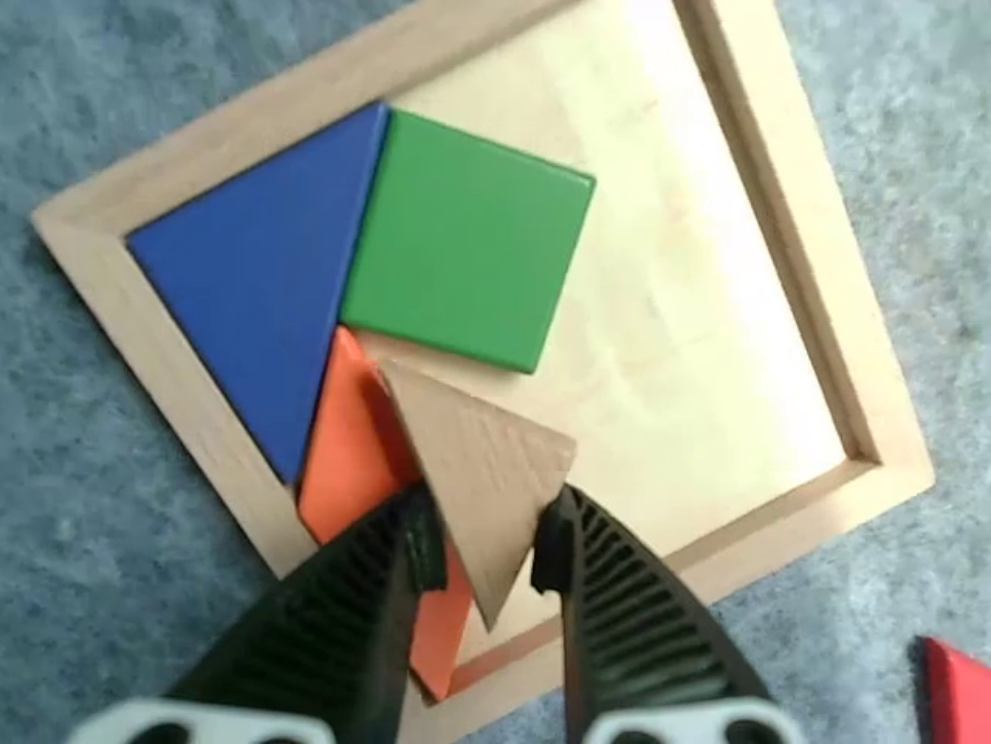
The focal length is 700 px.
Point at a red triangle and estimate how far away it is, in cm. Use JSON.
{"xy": [957, 678], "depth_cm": 15.5}
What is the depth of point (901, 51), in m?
0.131
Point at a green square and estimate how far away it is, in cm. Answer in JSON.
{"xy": [473, 220], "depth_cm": 11.5}
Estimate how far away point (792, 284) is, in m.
0.132
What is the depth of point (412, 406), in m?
0.109
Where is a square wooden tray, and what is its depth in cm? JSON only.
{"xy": [720, 372], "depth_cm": 13.6}
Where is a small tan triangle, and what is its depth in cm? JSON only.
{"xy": [493, 465], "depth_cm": 11.2}
